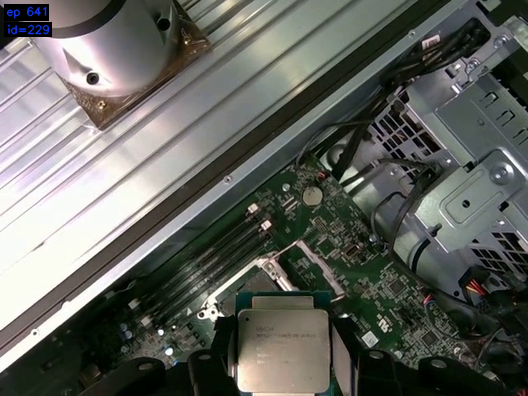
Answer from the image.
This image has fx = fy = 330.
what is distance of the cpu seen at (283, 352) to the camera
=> 145 mm
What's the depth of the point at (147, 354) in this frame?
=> 322 mm
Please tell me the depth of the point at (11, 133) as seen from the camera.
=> 371 mm
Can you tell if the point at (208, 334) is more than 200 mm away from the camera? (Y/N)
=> Y
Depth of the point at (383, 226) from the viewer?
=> 338 mm
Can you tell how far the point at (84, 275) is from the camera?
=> 181 mm
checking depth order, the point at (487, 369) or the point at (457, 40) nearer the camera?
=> the point at (457, 40)
